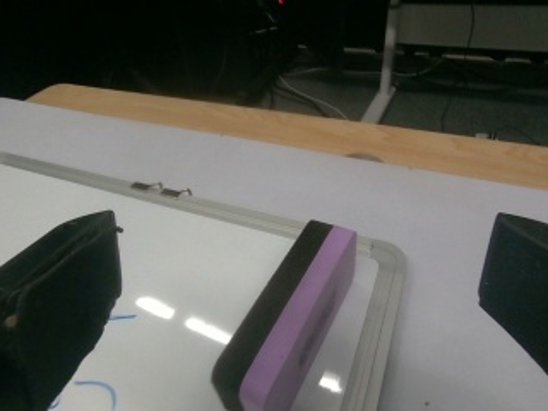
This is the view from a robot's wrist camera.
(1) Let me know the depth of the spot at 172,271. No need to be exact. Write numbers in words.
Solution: Twenty-six centimetres
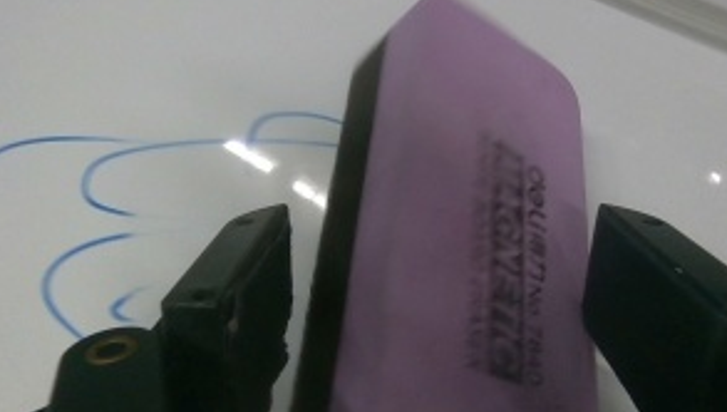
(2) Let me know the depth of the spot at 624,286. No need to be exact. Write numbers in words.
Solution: Eight centimetres
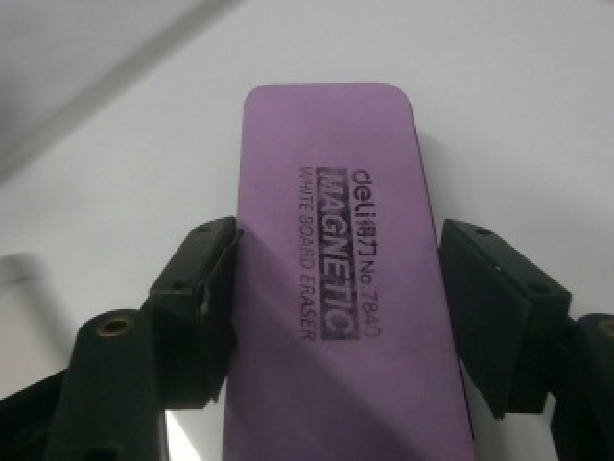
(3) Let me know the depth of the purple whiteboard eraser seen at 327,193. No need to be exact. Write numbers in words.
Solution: Nine centimetres
